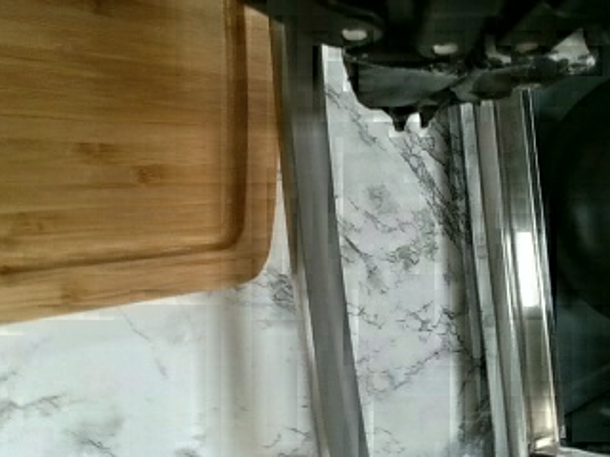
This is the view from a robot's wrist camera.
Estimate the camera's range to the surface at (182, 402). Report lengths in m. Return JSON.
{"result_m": 0.231}
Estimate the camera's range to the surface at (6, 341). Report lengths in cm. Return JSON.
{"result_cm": 19.3}
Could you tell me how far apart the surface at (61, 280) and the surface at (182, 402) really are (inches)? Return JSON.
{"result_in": 2.9}
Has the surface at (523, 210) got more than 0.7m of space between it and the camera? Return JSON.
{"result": false}
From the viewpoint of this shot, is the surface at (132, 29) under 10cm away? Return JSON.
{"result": false}
